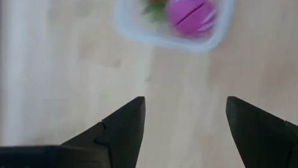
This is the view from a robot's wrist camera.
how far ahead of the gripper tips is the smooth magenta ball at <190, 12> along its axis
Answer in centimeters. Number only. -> 10.7
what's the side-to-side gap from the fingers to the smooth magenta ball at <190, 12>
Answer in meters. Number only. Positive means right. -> 0.010
